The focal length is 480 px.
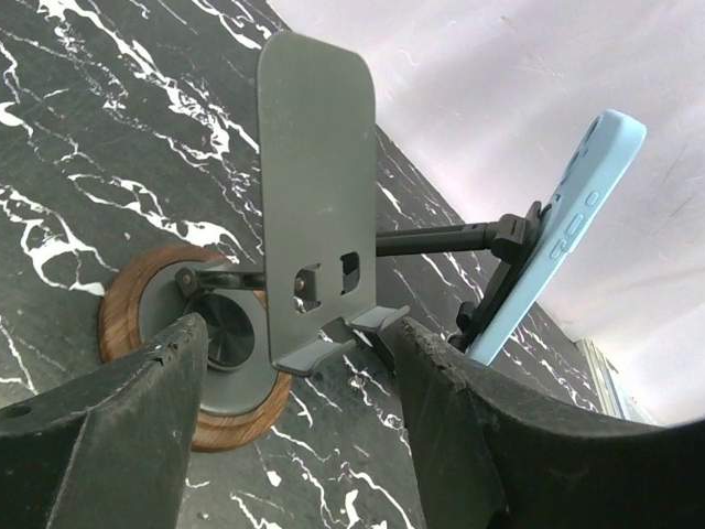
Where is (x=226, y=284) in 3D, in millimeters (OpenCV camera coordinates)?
(-52, 8, 192)

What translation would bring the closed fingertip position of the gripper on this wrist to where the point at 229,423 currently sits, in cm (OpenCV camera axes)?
(-3.3, 4.5, 3.9)

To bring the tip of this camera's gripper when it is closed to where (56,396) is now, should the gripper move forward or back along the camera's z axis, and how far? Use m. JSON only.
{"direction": "back", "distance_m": 0.069}

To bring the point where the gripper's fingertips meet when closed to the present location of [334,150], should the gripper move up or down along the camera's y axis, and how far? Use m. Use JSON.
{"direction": "up", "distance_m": 0.057}

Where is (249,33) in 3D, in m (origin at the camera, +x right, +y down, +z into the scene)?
(-0.088, -0.196, 0.398)

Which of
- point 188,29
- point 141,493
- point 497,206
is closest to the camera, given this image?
point 141,493

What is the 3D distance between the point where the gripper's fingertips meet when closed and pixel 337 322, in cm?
4.5

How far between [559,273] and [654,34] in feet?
0.937

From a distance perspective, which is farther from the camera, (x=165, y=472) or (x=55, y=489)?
(x=165, y=472)

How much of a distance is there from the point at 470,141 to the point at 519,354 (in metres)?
0.237

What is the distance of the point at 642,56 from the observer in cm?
48.4

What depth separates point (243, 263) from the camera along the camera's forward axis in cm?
25.2

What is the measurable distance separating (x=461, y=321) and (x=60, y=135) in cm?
26.0

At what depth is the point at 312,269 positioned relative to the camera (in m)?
0.158

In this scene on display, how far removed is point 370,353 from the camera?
11.91 inches

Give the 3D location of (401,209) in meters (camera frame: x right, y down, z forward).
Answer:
(0.045, -0.051, 0.456)

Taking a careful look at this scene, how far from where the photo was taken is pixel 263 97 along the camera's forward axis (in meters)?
0.128

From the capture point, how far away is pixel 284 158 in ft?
0.454

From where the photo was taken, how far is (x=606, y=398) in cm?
67.2

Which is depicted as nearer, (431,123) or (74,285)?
(74,285)

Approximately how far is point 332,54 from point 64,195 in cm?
12.5

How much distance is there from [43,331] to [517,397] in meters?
0.153

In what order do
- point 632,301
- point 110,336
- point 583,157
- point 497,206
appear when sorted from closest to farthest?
point 110,336 → point 583,157 → point 497,206 → point 632,301

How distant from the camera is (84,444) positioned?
6.3 cm

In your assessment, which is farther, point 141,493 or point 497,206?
point 497,206

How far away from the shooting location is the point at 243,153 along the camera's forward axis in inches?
11.96

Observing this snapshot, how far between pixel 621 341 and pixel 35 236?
0.754 metres
